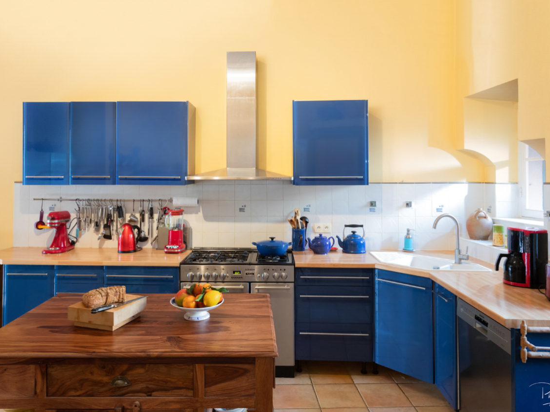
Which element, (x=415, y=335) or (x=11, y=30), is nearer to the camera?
(x=415, y=335)

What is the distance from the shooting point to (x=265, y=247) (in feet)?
11.1

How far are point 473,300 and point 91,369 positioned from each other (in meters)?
1.86

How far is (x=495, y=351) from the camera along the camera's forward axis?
6.74 ft

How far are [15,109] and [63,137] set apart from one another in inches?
32.3

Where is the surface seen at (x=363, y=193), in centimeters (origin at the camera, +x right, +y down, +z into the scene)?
(81, -11, 388)

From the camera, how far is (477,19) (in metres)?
3.45

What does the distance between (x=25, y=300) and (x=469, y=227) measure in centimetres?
375

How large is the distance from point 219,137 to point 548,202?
259cm

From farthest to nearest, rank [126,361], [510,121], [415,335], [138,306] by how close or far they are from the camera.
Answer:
[510,121]
[415,335]
[138,306]
[126,361]

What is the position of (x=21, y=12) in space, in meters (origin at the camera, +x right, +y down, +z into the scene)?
(-2.38, -1.82, 3.82)

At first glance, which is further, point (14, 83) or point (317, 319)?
point (14, 83)

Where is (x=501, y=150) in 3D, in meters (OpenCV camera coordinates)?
(1.94, -0.47, 3.68)

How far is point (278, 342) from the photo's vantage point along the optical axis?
319 centimetres

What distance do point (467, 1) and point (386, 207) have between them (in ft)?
6.16

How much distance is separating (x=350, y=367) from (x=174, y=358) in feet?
7.38

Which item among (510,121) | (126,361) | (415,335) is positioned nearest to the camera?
(126,361)

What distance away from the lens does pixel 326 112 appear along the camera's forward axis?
349 cm

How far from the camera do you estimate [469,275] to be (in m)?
2.83

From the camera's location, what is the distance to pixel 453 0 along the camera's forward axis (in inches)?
152

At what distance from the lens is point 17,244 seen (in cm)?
386

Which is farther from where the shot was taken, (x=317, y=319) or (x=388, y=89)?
(x=388, y=89)

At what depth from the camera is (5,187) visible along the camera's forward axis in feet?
12.6
